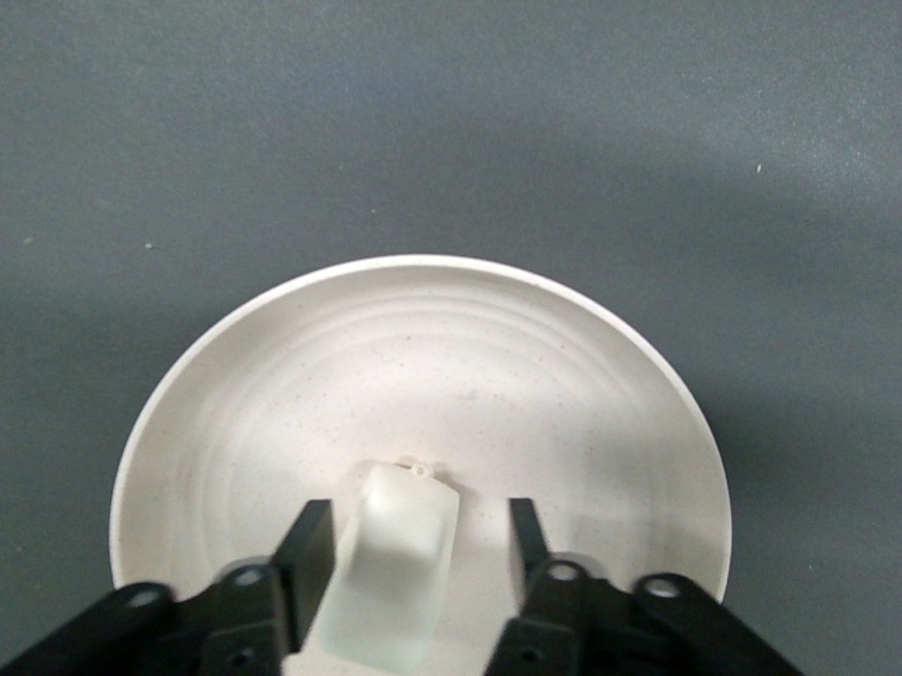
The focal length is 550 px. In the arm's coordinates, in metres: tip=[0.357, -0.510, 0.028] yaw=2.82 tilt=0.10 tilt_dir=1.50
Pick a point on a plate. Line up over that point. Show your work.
Plate: pixel (477, 369)
Where the gripper would land: (421, 550)
Offset right in the image ≈ 0.019 m
Offset up in the image ≈ 0.048 m
Image right, in the arm's axes = (cos(yaw), sin(yaw)) = (cos(2.82), sin(2.82)) = (-0.949, 0.316)
Image up, in the arm's axes = (-sin(yaw), cos(yaw)) = (-0.316, -0.949)
Move = offset right × image right + offset up × image up = 0.019 × (-0.949, 0.316) + 0.048 × (-0.316, -0.949) = (-0.033, -0.040) m
Target = tip + move = (0.357, -0.510) + (-0.033, -0.040) = (0.324, -0.550) m
Distance to move = √((-0.033)² + (-0.040)²) = 0.052 m
Lined up to begin with (within 0.02 m)? 0.052 ≥ 0.02, so no
